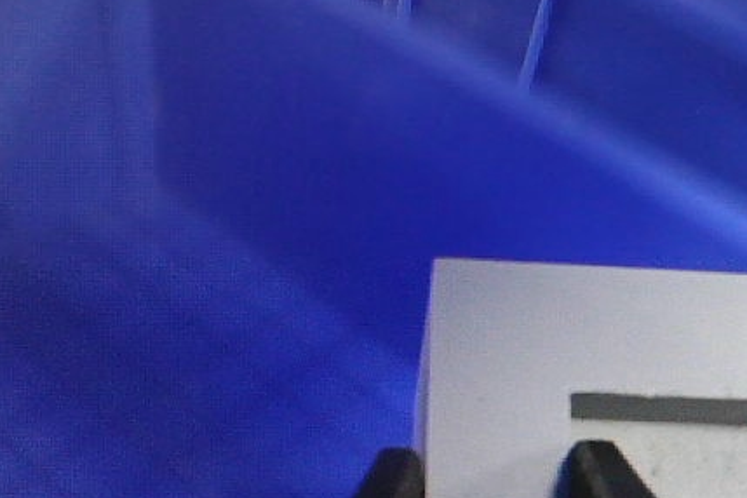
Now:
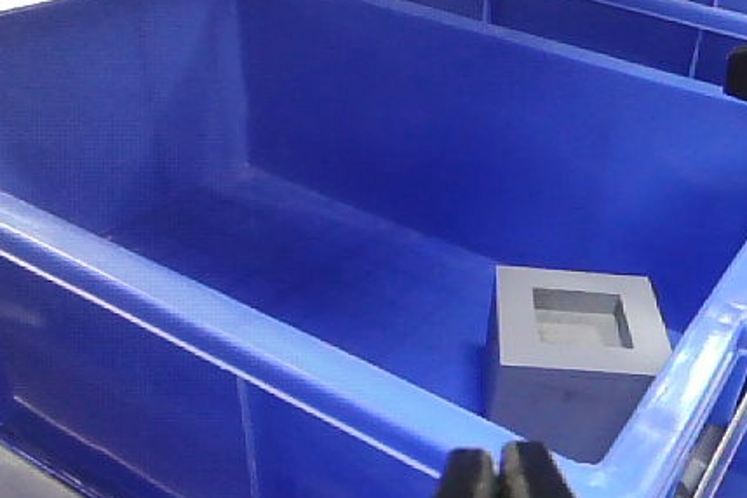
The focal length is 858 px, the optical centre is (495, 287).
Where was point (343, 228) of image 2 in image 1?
[272, 335]
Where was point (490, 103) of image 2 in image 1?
[521, 233]
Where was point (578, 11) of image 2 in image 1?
[677, 47]
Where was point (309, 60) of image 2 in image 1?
[252, 76]
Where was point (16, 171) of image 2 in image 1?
out of view
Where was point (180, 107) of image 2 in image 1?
[40, 115]
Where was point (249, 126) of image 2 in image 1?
[161, 136]
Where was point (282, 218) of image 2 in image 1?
[184, 302]
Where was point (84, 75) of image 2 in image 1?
out of view
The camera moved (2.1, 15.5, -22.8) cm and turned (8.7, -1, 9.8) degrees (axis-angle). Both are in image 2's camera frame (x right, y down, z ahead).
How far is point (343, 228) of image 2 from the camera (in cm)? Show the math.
Match in image 1: (272, 335)
Lens distortion: small
Corrected for the turn = (272, 335) rotated by (-8.7, 1, -9.8) degrees = (306, 504)
Parallax in y = 504 - 228 = 276 px
Pixels from centre = 504 - 287 = 217 px
Depth = (focal length * move down - pixels from centre * move ahead) / parallax = (858 * 15.5 - 217 * (-22.8)) / 276 = (13299 - (-4947.6)) / 276 = 18246.6 / 276 = 66.1 cm
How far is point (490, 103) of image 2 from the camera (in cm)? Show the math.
Match in image 1: (521, 233)
Lens distortion: small
Corrected for the turn = (521, 233) rotated by (-8.7, 1, -9.8) degrees = (538, 358)
Parallax in y = 358 - 103 = 255 px
Pixels from centre = 358 - 287 = 71 px
Depth = (focal length * move down - pixels from centre * move ahead) / parallax = (858 * 15.5 - 71 * (-22.8)) / 255 = (13299 - (-1618.8)) / 255 = 14917.8 / 255 = 58.5 cm
